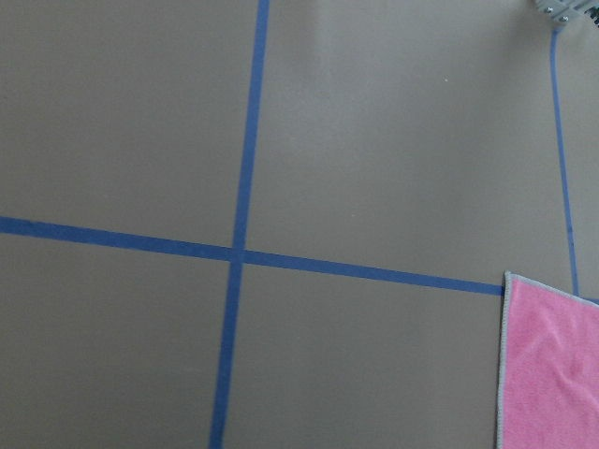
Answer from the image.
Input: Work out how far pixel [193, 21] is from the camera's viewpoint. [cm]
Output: 33.8
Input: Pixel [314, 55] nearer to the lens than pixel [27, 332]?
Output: no
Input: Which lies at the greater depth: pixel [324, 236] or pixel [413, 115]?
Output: pixel [413, 115]
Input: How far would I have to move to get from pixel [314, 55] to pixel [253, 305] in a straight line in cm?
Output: 22.6
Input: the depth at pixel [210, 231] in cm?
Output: 31.3
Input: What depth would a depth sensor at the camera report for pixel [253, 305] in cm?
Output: 31.7
